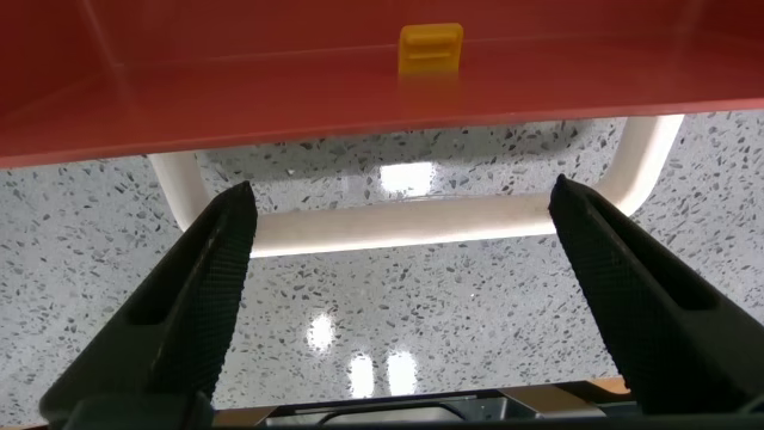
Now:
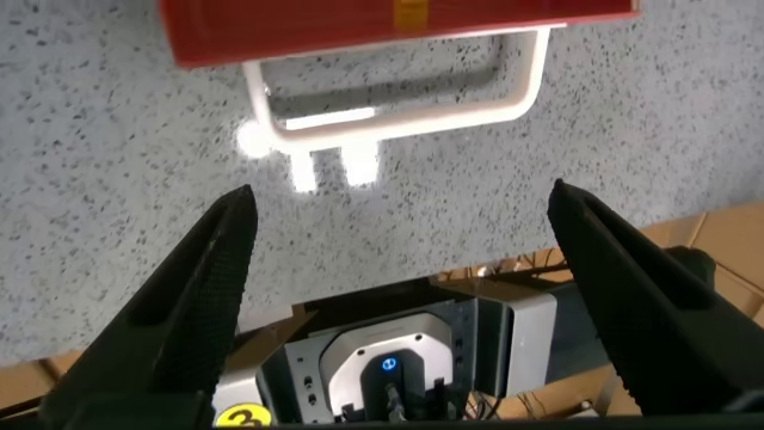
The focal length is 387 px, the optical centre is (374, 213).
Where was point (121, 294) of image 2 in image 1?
[52, 379]
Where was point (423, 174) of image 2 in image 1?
[440, 286]
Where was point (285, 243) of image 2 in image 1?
[252, 346]
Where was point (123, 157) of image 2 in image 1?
[37, 239]
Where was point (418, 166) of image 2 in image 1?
[433, 276]
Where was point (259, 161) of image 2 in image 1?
hidden
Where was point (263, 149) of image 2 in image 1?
hidden
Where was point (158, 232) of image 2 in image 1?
[90, 321]
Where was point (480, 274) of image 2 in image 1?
hidden
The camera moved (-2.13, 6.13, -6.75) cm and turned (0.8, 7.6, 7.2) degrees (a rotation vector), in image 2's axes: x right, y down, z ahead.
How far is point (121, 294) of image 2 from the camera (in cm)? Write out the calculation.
Match in image 1: (52, 379)
Lens distortion: small
Corrected for the turn = (52, 379) rotated by (-0.8, -7.6, -7.2) degrees = (-20, 456)
Parallax in y = 456 - 294 = 162 px
Pixels from centre = 456 - 213 = 243 px
Depth = (focal length * move down - pixels from centre * move ahead) / parallax = (387 * 6.13 - 243 * (-6.75)) / 162 = (2372.31 - (-1640.25)) / 162 = 4012.56 / 162 = 24.8 cm
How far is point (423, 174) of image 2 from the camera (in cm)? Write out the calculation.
Match in image 1: (440, 286)
Lens distortion: small
Corrected for the turn = (440, 286) rotated by (-0.8, -7.6, -7.2) degrees = (397, 285)
Parallax in y = 285 - 174 = 111 px
Pixels from centre = 285 - 213 = 72 px
Depth = (focal length * move down - pixels from centre * move ahead) / parallax = (387 * 6.13 - 72 * (-6.75)) / 111 = (2372.31 - (-486)) / 111 = 2858.31 / 111 = 25.8 cm
